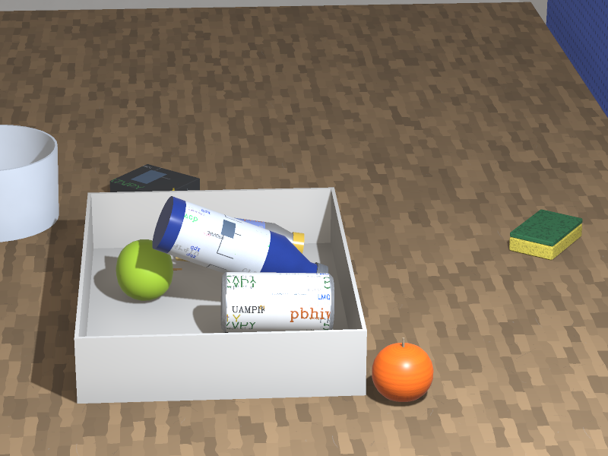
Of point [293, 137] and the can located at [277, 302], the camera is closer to the can located at [277, 302].
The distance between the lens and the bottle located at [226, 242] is two hundred ten centimetres.
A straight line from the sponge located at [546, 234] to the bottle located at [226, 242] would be forty-four centimetres long.
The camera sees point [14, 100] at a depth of two hundred eighty-five centimetres.
